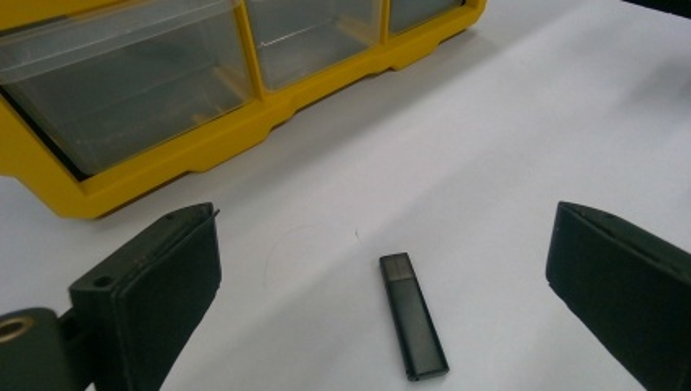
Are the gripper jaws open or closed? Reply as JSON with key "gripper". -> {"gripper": "open"}
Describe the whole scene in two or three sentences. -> A small, slim black stick-shaped object lies on a white surface, between two dark gripper fingers. Behind it, at the upper left, is a yellow-framed organizer with clear compartments.
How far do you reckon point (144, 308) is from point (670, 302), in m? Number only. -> 0.092
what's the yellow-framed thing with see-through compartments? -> It's a storage organizer with clear drawers.
